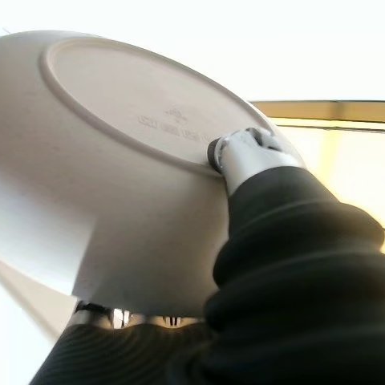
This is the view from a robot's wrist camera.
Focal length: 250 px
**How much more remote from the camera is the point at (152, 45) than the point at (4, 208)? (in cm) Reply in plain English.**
That's about 48.9 centimetres.

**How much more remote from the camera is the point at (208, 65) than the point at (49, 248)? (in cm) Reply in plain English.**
That's about 52.4 centimetres.

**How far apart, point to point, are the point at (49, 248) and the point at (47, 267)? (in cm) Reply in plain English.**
It comes to 0.7 centimetres.

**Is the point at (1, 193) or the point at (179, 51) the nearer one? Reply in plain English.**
The point at (1, 193) is nearer.

